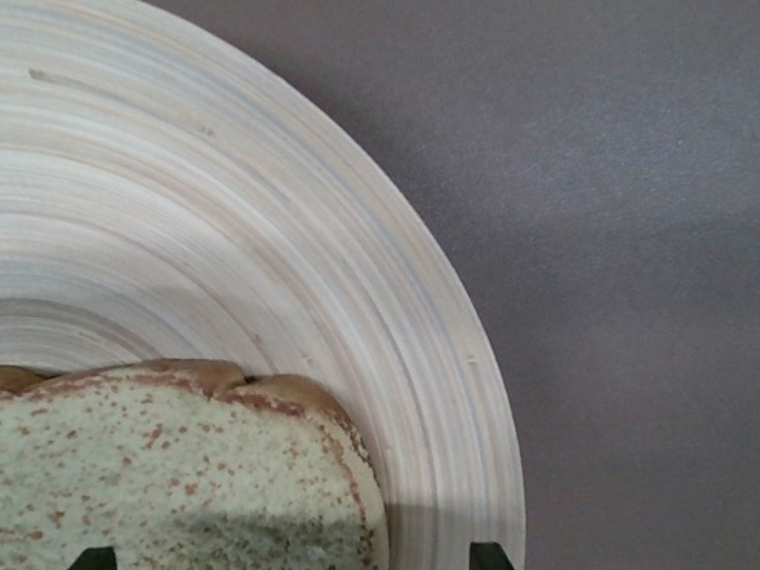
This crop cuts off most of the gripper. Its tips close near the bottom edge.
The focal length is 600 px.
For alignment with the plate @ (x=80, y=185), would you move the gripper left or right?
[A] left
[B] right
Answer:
A
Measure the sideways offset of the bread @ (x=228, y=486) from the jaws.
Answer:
1.9cm to the left
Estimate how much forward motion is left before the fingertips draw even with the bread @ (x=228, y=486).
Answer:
0.7cm
